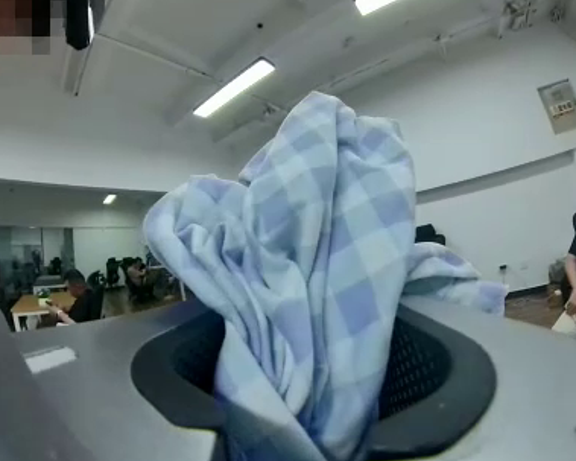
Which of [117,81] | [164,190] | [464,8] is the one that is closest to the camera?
[464,8]

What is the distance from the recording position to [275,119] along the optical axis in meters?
3.32

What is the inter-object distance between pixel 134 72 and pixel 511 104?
4463mm

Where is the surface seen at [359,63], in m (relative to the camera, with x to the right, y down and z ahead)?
(0.831, -1.938, 2.143)

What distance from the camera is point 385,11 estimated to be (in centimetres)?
153.8

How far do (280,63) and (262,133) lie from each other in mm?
1510

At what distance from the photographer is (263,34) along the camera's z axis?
188.3cm

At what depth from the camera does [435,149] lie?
7.176 ft

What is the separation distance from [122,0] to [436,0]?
3.09 meters

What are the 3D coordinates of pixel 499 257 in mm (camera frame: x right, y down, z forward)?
(2284, 437, 1998)

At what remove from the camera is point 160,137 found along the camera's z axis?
316.4 centimetres

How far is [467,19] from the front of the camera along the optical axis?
4.219ft

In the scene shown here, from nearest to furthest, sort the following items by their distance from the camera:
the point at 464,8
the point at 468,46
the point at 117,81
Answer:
the point at 464,8 < the point at 468,46 < the point at 117,81

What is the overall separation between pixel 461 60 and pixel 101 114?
15.485ft

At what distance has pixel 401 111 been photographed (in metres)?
2.33

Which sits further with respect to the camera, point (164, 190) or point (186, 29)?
point (164, 190)

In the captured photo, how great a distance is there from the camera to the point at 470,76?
1731 mm

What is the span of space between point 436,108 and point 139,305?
644.8cm

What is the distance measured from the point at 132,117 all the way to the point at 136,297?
164.22 inches

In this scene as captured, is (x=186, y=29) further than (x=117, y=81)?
No

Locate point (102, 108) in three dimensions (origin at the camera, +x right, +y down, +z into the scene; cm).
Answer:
(-263.3, -150.0, 244.7)

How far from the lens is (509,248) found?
1.91 meters
